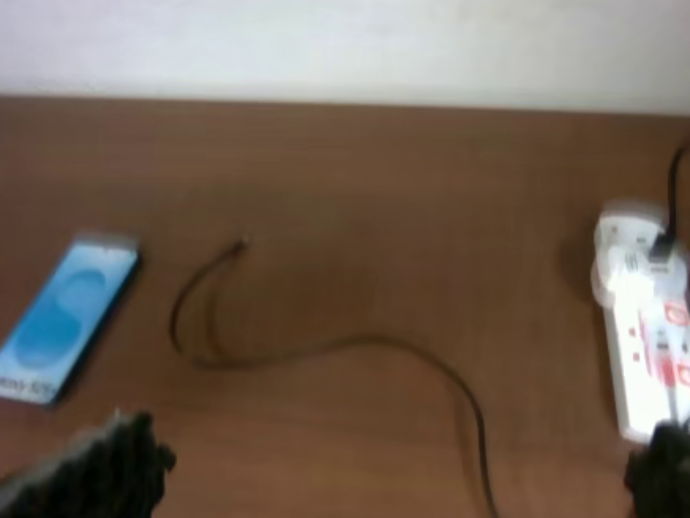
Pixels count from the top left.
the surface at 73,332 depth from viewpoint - 476 mm.
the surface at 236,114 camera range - 652 mm.
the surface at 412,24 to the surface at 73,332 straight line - 450 mm.
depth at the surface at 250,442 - 404 mm.
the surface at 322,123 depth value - 625 mm.
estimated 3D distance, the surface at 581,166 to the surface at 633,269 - 192 mm.
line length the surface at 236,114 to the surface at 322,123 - 112 mm.
